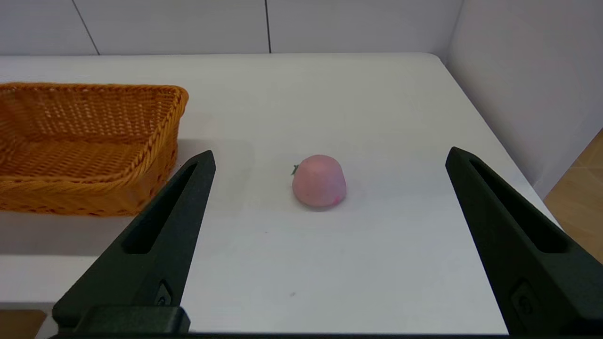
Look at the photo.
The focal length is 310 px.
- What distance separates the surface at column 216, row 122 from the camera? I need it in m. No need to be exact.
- The camera is 0.46 m from the surface at column 216, row 122.
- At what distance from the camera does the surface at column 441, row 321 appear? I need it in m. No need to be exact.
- Depth: 0.24 m.
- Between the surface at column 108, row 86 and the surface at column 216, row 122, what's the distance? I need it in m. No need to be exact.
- Just about 0.14 m.
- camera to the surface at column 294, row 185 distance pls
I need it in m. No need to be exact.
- The camera is 0.33 m from the surface at column 294, row 185.
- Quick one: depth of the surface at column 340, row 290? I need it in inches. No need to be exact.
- 10 in or so.
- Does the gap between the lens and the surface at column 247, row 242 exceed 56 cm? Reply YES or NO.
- NO
